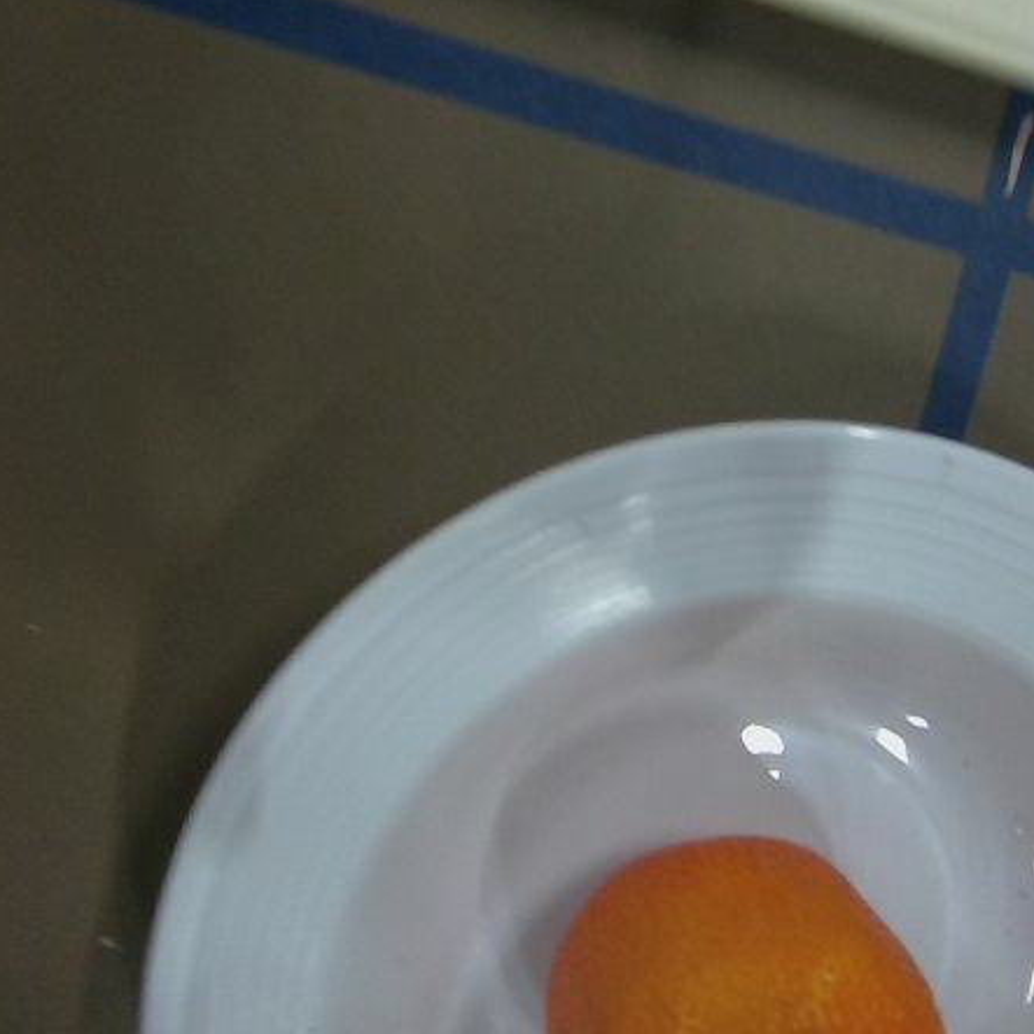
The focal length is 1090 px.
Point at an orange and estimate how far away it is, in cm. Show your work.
Location: (736, 934)
Edge pixels: (566, 934), (892, 934)
Span in pixels = 892 − 566 = 326 px
Real span ≈ 5.9 cm
Distance = focal length × real span / span in pixels = 1090 × 5.9 / 326 = 19.7 cm
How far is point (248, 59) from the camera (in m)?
0.190
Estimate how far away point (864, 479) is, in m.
0.178
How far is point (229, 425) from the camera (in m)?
0.197
